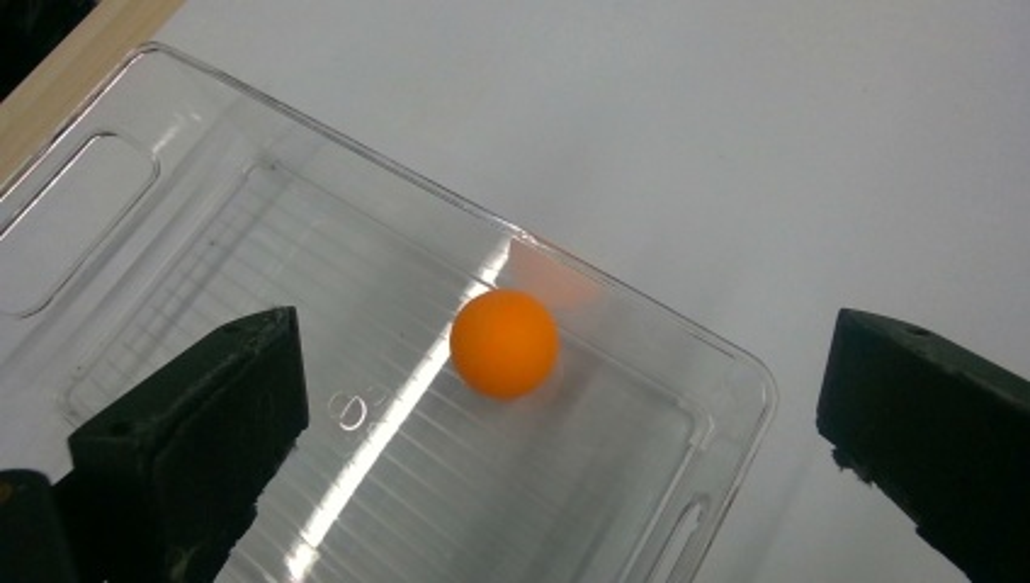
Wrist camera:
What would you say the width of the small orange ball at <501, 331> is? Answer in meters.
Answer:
0.038 meters.
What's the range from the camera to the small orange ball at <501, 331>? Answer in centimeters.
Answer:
18.7 centimeters.
